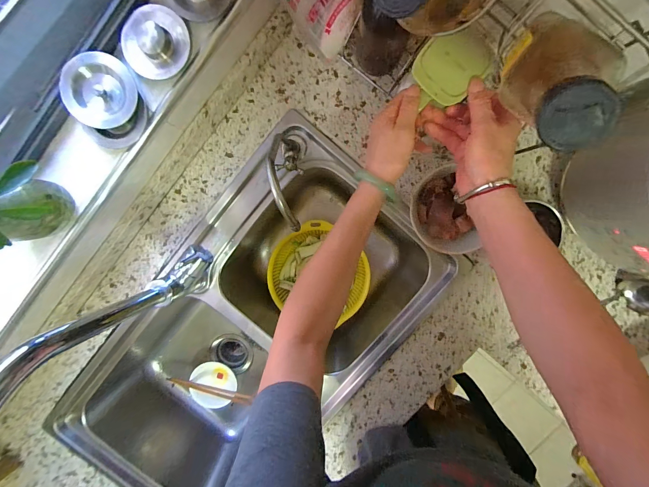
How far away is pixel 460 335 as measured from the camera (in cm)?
52.7

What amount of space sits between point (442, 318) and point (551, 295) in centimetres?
24.7

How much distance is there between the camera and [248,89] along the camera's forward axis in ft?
1.600

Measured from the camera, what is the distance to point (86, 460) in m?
0.583

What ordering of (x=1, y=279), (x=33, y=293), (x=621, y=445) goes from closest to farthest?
(x=621, y=445) → (x=33, y=293) → (x=1, y=279)

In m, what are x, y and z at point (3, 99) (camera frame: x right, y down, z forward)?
(-0.403, -0.180, 0.380)

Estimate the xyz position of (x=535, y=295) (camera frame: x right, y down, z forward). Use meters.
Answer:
(0.211, 0.052, 0.303)

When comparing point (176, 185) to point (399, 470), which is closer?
point (399, 470)

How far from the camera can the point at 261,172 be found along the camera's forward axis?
0.511 metres

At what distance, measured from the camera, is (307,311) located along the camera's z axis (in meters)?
0.351

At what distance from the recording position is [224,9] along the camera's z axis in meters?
0.381

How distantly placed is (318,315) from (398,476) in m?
0.176

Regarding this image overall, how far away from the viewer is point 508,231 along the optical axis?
1.019 ft

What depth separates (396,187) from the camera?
19.80 inches

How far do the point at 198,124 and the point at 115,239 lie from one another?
0.769 ft

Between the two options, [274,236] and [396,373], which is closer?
[396,373]

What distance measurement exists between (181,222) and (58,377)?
0.377 metres

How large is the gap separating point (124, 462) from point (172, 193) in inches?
21.31

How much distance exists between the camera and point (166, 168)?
0.467 meters

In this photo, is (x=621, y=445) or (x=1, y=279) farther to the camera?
(x=1, y=279)

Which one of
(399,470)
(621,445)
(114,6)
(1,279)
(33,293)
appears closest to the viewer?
(621,445)

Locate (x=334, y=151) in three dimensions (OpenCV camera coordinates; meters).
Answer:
(0.016, -0.152, 0.499)

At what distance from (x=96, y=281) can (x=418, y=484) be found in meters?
0.564
